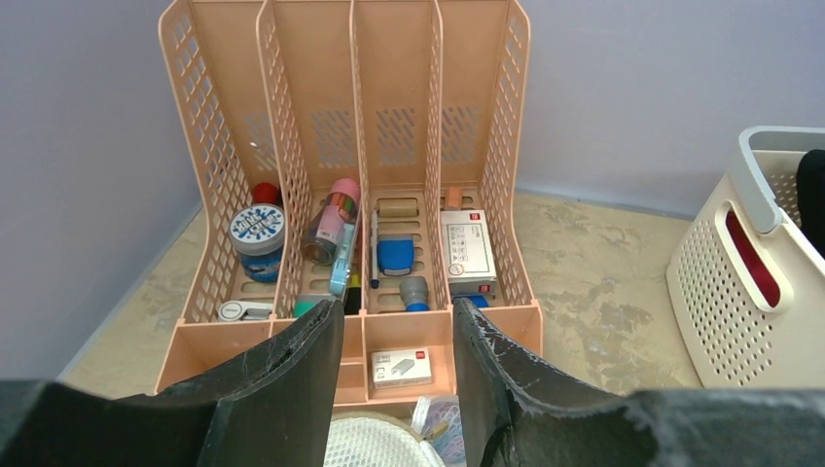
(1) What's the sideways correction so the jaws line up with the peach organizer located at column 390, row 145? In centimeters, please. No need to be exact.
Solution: 3 to the left
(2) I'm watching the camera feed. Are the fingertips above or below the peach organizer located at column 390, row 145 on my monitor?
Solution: below
